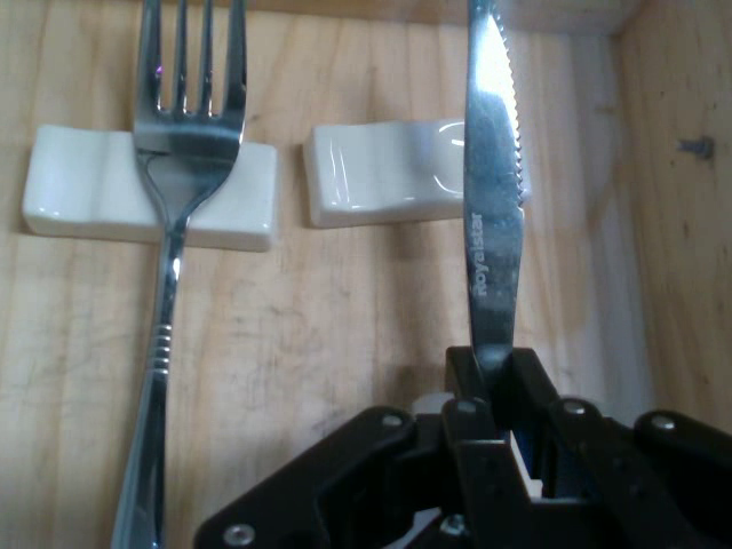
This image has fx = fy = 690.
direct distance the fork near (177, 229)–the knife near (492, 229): 3.8 in
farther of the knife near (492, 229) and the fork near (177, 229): The fork
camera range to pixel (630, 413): 9.3 in
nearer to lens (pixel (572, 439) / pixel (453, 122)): Pixel (572, 439)
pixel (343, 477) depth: 4.7 in
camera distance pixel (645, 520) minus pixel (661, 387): -5.5 in
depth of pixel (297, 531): 4.0 in
